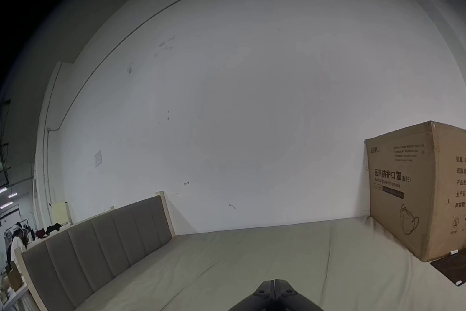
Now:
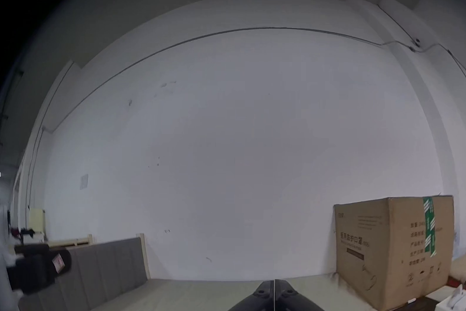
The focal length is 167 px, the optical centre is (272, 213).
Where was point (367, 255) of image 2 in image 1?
[406, 193]
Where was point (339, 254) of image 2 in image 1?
[373, 194]
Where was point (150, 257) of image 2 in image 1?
[172, 214]
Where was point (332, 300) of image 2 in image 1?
[367, 245]
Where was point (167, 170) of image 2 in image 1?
[178, 123]
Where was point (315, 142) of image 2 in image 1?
[337, 73]
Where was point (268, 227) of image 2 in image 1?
[293, 165]
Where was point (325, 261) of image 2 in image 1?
[357, 202]
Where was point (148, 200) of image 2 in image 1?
[163, 157]
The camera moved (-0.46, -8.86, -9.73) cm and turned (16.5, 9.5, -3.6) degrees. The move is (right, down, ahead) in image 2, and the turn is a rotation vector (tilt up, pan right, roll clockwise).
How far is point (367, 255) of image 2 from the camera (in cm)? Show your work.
In image 1: (406, 193)
Lens distortion: too large to triangulate
Depth by eye ≈ 72.9 cm
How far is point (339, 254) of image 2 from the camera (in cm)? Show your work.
In image 1: (373, 194)
Lens distortion: too large to triangulate
Depth by eye ≈ 110.3 cm
